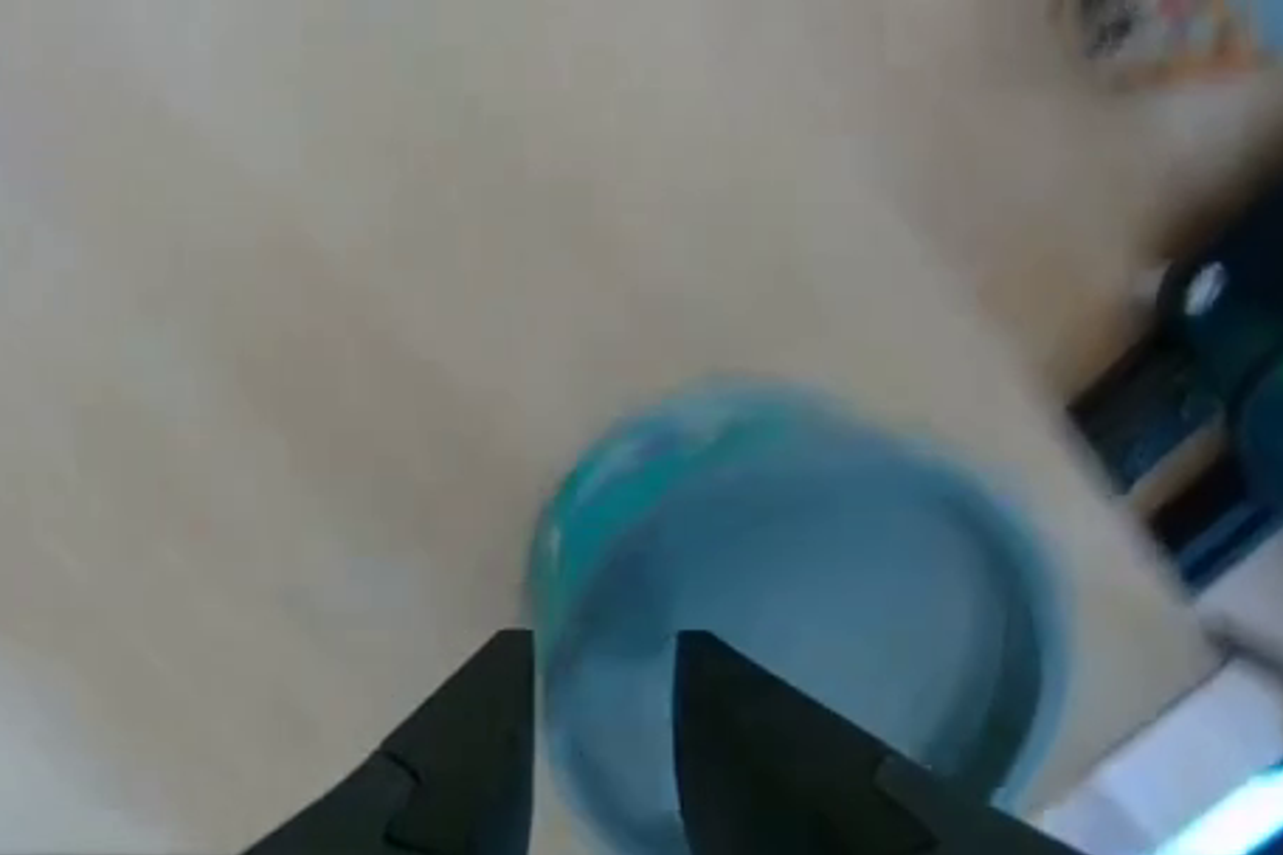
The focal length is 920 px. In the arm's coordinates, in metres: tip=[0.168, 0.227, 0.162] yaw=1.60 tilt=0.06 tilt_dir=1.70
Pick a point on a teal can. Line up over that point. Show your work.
Teal can: at (822, 639)
Spot straight below the gripper: (590, 585)
Error right in the picture ~ 0.036 m
Error up in the picture ~ -0.012 m
Picture right, in the arm's axes = (cos(yaw), sin(yaw)) = (cos(1.60), sin(1.60)) = (-0.029, 1.000)
Picture up, in the arm's axes = (-sin(yaw), cos(yaw)) = (-1.000, -0.029)
Move = error right * picture right + error up * picture up = 0.036 * (-0.029, 1.000) + (-0.012) * (-1.000, -0.029) = (0.011, 0.036) m
New position = tip + move = (0.168, 0.227) + (0.011, 0.036) = (0.179, 0.263) m
Length of the move = sqrt(0.011**2 + 0.036**2) = 0.038 m
Already lined up (within 0.02 m)? 0.038 >= 0.02, so no
